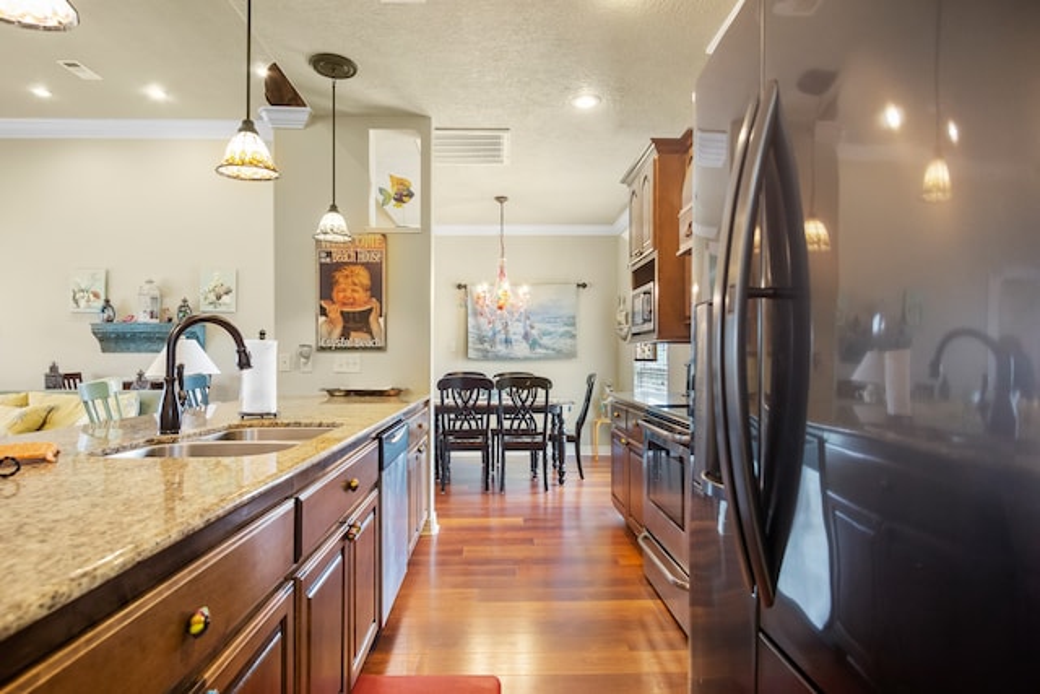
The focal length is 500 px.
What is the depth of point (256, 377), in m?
1.955
